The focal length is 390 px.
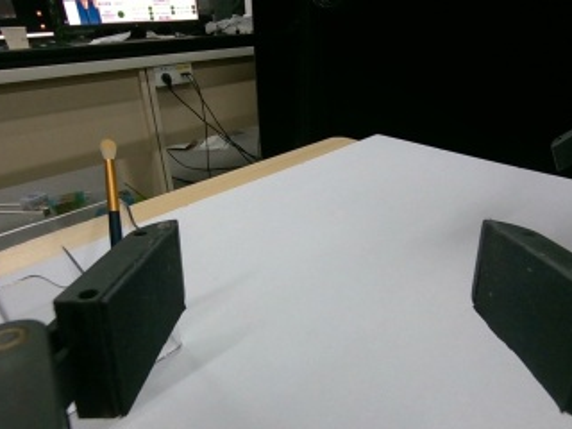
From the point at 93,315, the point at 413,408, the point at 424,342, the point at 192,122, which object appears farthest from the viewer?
the point at 192,122

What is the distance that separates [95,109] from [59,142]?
0.559 ft

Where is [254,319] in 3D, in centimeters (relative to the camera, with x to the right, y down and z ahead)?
(-2.7, 9.0, 33.6)

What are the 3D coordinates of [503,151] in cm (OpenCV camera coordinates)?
(59.7, -17.4, 104.2)

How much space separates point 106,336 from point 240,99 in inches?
72.13

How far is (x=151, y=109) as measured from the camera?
154.1 centimetres

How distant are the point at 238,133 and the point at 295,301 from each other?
1.595m

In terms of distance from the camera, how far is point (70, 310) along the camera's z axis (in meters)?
0.065

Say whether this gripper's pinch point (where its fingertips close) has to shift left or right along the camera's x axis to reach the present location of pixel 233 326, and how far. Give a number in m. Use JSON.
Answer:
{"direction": "left", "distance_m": 0.058}

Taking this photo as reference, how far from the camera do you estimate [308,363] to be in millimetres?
281

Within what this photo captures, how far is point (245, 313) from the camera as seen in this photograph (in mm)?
345

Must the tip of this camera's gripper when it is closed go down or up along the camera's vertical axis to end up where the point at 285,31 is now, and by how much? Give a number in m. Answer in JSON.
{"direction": "up", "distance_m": 0.669}

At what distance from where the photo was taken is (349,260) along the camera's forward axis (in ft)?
1.244

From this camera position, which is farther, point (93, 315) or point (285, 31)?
point (285, 31)

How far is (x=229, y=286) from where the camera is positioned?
1.260 feet

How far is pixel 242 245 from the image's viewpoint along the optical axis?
45.1 centimetres

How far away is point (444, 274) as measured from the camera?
331 mm

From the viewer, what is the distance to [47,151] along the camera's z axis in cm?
139.5

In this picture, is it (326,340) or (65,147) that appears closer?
(326,340)

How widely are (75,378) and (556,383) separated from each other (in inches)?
3.47

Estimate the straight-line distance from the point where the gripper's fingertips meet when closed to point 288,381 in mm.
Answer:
192

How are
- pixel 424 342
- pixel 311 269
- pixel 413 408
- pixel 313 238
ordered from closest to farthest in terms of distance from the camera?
pixel 413 408, pixel 424 342, pixel 311 269, pixel 313 238

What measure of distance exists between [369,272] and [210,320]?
150 mm

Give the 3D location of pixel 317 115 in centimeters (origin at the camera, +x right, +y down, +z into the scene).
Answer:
(12.2, -38.2, 149.4)

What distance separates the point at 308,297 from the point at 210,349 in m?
0.093

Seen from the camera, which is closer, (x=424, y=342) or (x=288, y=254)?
(x=424, y=342)

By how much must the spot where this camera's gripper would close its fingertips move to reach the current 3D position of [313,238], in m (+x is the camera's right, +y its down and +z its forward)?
(0.018, 0.019, 0.316)
